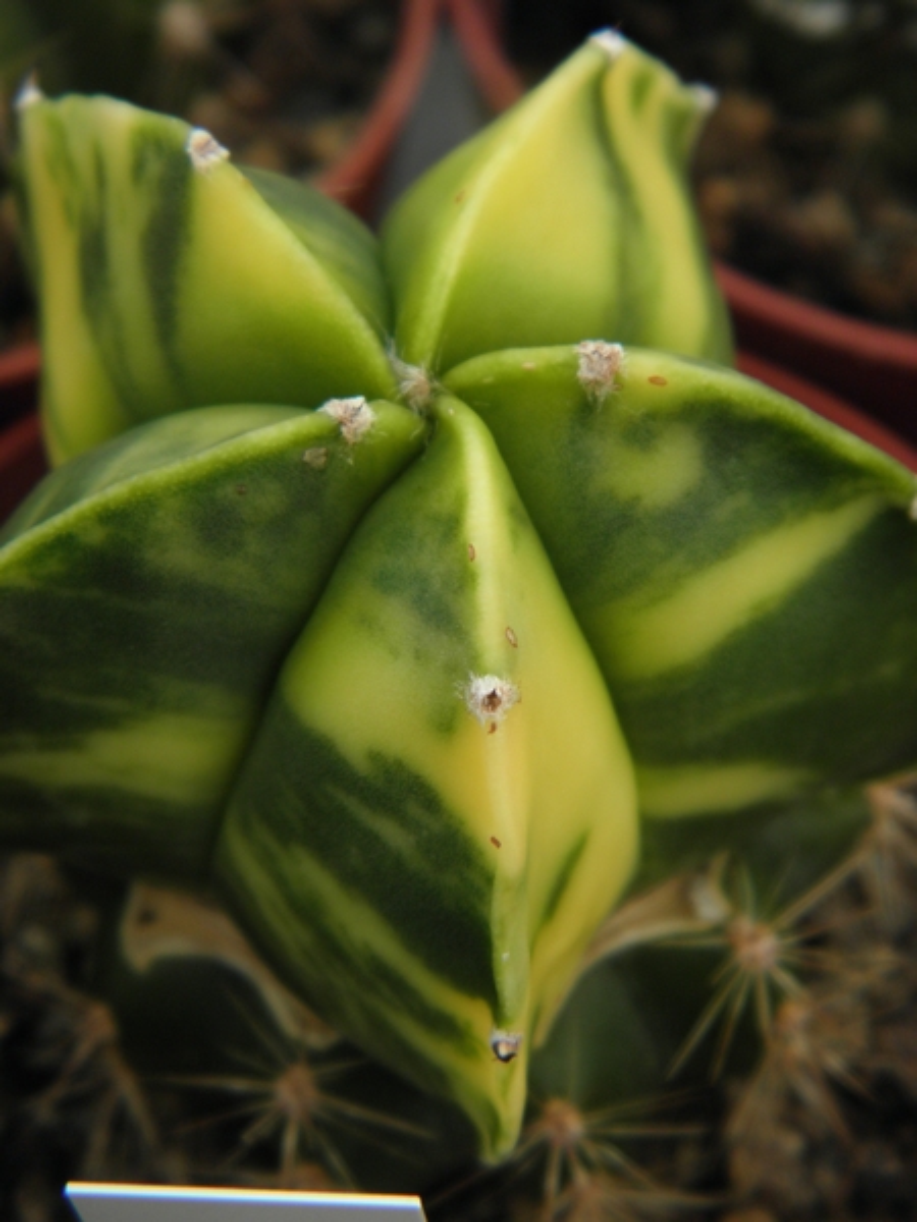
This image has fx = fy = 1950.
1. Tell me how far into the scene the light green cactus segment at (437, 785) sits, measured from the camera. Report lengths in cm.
8.9 centimetres.
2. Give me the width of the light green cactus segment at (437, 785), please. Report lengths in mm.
19 millimetres.
